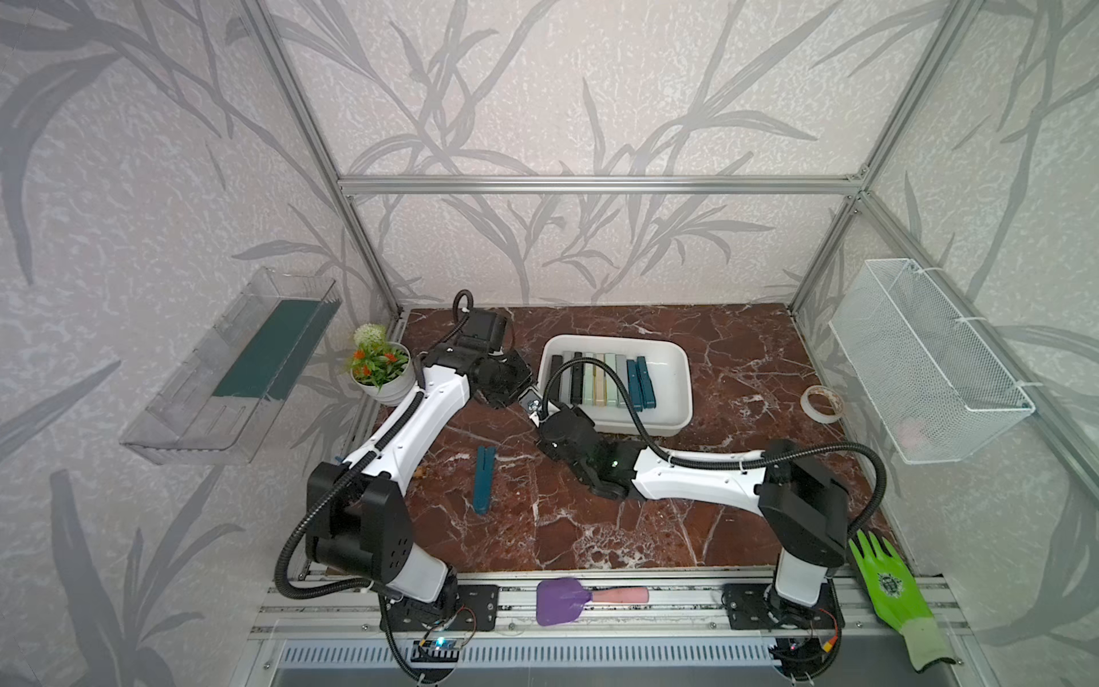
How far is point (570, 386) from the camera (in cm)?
101.9
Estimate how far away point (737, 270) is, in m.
1.186
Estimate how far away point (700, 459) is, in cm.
54.2
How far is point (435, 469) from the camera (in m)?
0.921
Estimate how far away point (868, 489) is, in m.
0.895
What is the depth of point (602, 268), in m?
1.175
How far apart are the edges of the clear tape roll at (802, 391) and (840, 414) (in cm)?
9.9
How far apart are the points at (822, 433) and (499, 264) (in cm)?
91.1
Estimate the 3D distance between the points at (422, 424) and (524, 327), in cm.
70.1
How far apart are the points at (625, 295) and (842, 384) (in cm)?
61.2
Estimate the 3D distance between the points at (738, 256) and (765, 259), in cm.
7.6
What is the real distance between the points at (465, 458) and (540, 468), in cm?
17.1
